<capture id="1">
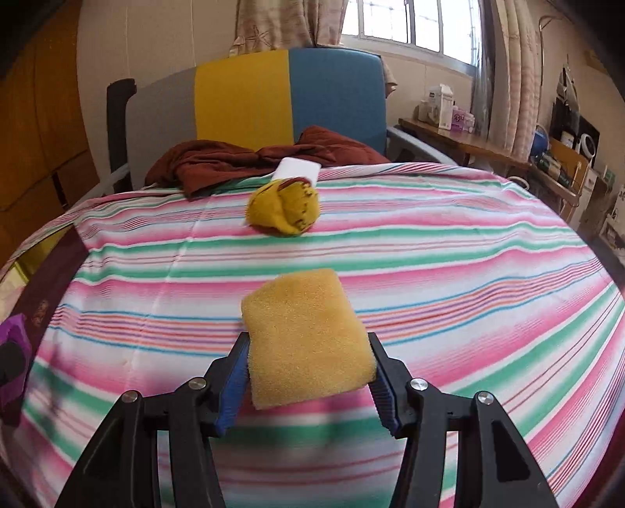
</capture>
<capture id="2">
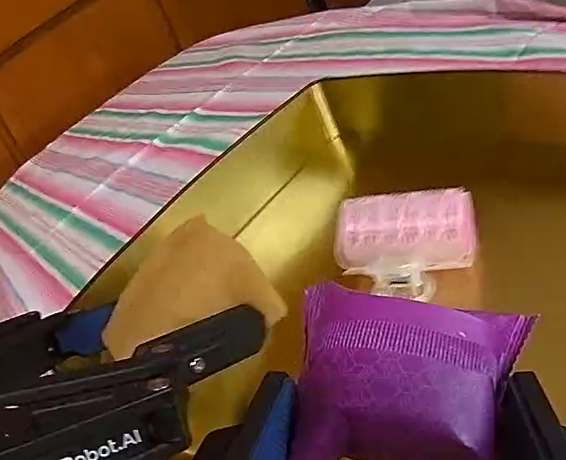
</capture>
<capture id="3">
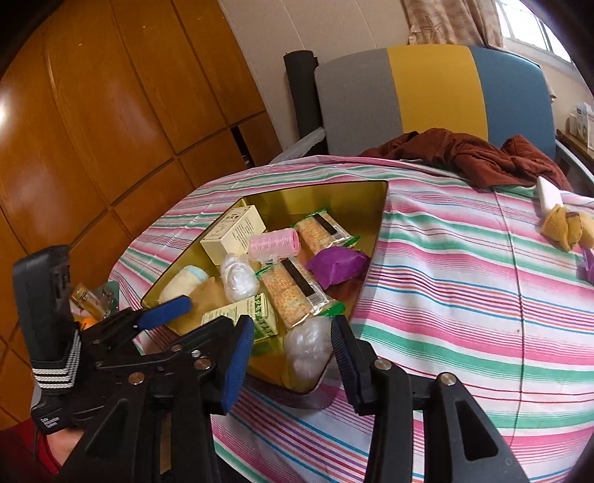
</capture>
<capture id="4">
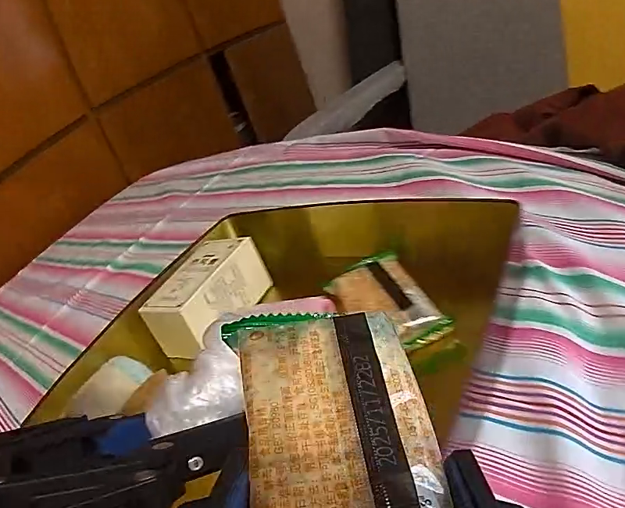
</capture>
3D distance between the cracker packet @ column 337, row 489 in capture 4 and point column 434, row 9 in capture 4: 109 cm
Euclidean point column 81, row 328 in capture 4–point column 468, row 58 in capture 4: 92 cm
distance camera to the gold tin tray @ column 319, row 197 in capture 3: 35 cm
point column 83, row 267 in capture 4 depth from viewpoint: 64 cm
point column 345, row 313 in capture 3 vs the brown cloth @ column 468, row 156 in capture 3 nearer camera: point column 345, row 313 in capture 3
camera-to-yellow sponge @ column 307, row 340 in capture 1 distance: 10 cm
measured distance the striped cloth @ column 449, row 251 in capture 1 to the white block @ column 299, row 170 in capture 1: 22 cm
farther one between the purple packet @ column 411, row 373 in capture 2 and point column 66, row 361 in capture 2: point column 66, row 361 in capture 2
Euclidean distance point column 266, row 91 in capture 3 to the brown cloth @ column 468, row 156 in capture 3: 139 cm
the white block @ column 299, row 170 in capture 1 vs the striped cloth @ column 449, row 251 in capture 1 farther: the white block
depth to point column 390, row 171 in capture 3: 40 cm
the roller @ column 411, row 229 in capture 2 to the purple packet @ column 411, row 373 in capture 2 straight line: 14 cm
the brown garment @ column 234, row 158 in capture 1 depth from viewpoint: 35 cm
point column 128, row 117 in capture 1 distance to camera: 68 cm
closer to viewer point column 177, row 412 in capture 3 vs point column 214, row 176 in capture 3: point column 177, row 412 in capture 3
